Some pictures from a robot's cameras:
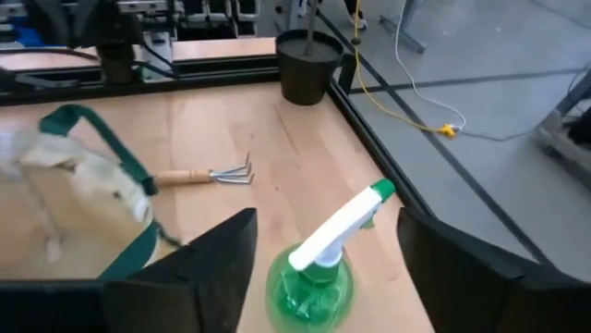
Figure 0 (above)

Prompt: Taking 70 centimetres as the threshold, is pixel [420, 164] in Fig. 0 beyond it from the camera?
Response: Yes.

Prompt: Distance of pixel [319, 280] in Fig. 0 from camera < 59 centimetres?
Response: Yes.

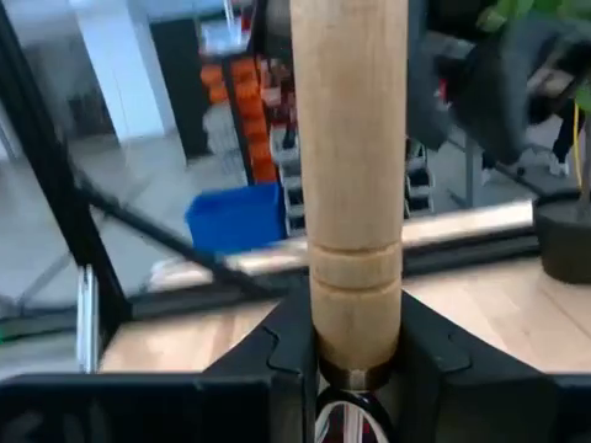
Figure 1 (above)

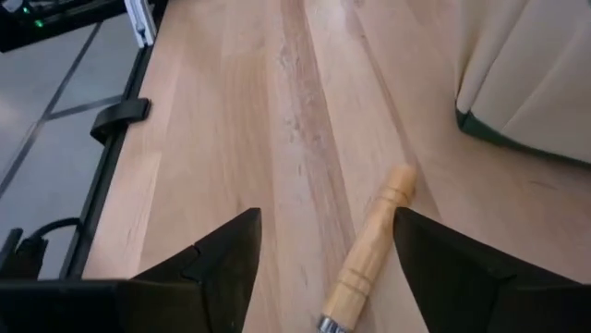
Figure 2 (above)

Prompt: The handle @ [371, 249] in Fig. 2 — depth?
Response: Around 15 centimetres.

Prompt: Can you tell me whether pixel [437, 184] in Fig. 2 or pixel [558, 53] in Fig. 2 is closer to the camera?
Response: Pixel [558, 53] in Fig. 2.

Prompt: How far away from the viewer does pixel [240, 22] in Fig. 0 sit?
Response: Around 201 centimetres.

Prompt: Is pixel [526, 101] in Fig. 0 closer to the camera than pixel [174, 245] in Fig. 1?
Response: No.

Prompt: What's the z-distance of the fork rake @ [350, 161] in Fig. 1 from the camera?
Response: Around 6 centimetres.

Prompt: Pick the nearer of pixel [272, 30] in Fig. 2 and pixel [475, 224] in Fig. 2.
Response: Pixel [475, 224] in Fig. 2.

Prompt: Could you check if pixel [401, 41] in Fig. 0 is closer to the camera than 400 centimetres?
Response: Yes.

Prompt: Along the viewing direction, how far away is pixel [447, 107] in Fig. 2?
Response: Around 20 centimetres.

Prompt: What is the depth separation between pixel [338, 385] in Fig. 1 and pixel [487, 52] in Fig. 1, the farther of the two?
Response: Around 12 centimetres.

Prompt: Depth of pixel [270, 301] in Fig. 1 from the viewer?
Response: Around 60 centimetres.

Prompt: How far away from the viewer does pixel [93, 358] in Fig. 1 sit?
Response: Around 53 centimetres.

